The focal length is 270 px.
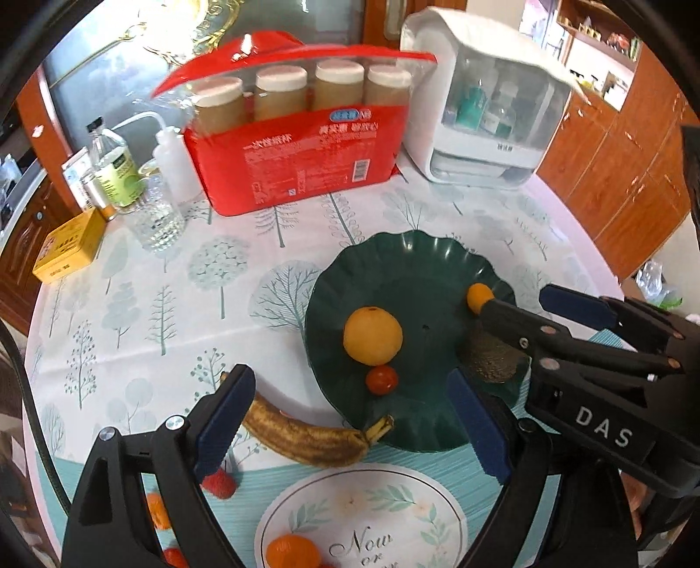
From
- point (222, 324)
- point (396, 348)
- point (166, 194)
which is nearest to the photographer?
point (396, 348)

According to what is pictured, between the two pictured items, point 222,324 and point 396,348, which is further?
point 222,324

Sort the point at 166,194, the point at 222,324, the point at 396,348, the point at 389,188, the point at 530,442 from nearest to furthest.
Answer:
the point at 530,442
the point at 396,348
the point at 222,324
the point at 166,194
the point at 389,188

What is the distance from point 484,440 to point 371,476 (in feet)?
0.571

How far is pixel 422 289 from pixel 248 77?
0.303 meters

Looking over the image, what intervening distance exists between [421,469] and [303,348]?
166 millimetres

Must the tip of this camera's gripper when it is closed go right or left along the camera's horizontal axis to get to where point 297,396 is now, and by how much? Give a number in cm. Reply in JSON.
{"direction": "left", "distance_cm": 4.8}

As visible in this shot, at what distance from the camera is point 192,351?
9.81 inches

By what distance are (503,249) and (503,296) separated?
0.106 meters

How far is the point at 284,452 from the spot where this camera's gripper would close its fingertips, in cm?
11.8

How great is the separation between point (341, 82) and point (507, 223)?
1.084ft

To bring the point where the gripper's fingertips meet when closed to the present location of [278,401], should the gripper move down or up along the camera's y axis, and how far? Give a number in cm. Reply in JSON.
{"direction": "down", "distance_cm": 6.4}

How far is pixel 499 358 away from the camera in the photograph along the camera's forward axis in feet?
0.713

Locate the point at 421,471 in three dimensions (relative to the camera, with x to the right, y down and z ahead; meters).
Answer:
(0.069, 0.164, 0.206)

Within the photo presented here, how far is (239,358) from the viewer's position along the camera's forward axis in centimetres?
25.1

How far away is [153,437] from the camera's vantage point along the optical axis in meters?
0.060

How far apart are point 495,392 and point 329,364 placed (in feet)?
0.554

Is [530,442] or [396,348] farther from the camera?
[396,348]

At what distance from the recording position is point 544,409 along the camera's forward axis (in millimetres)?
64

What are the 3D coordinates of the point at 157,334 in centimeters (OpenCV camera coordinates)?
(-22.3, 4.4, 25.4)

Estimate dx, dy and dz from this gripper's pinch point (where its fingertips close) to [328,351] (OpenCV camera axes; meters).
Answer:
(-0.018, 0.016, 0.111)

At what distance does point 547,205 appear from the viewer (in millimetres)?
425

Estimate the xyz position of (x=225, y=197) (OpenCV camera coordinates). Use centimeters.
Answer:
(-15.9, -12.8, 30.7)

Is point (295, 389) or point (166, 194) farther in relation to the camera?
point (166, 194)

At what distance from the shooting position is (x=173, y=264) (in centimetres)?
30.2

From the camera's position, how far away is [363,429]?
20.2 cm

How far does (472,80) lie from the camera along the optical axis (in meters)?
0.250
